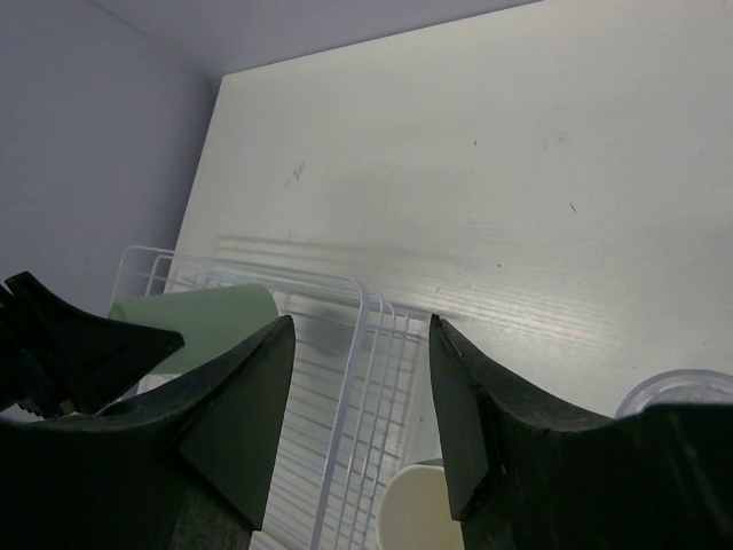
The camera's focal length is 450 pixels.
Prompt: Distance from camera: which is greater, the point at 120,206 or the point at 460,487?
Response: The point at 120,206

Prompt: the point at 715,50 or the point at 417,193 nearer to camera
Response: The point at 715,50

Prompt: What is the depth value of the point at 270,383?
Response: 11.8 centimetres

